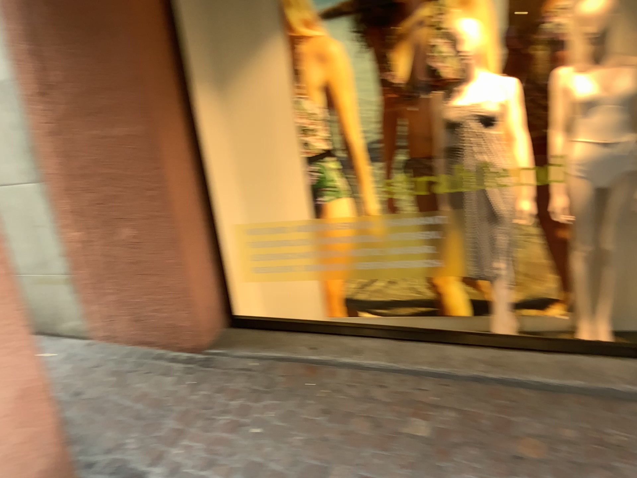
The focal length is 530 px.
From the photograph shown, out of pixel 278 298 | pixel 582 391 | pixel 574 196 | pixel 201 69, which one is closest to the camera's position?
pixel 582 391

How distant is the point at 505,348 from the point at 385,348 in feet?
1.82

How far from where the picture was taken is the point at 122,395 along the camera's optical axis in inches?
95.1

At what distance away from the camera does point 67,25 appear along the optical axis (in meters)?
2.29

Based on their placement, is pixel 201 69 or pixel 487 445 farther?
pixel 201 69

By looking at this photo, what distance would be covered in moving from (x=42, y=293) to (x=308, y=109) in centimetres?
181

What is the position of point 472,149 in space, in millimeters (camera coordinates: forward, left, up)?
(2658, -805, 453)

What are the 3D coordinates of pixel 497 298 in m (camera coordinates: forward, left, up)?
(3.20, -1.12, -0.36)

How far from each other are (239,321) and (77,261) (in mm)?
912

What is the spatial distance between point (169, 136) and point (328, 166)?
1028 millimetres

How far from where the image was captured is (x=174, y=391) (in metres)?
2.43

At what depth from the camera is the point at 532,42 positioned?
2707 mm

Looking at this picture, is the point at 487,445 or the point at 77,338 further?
the point at 77,338

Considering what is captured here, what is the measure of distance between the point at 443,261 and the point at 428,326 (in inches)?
16.5

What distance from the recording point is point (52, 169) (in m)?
2.52

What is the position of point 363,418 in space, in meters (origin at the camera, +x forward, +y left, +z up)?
(2.16, -0.21, -0.73)

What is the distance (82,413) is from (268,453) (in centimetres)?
90

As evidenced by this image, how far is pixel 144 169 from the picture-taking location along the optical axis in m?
2.44

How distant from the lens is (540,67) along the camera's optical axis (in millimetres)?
2725

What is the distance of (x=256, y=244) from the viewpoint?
8.92 feet

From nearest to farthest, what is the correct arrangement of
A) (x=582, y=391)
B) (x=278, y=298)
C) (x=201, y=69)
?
1. (x=582, y=391)
2. (x=201, y=69)
3. (x=278, y=298)

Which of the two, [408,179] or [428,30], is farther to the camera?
[408,179]

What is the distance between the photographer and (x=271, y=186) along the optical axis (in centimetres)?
340
